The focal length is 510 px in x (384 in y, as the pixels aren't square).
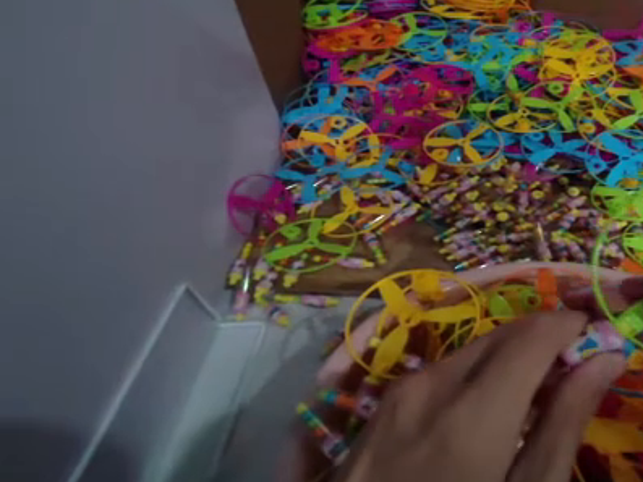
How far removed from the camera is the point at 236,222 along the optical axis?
1.841 feet

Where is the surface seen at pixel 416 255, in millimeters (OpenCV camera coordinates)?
(101, 21, 552)

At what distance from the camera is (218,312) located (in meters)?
0.549

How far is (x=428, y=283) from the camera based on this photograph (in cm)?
37.1

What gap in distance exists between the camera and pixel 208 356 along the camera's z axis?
0.520m

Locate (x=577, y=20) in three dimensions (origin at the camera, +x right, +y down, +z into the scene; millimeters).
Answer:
(344, -403, 589)

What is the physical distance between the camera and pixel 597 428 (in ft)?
0.844

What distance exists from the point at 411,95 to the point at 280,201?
0.237m

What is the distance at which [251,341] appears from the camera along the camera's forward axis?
1.722ft

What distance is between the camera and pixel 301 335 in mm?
525

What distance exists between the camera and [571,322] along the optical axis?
0.582 feet

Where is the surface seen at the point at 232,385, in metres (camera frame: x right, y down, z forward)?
(-0.063, 0.152, 0.495)

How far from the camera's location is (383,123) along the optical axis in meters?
0.664
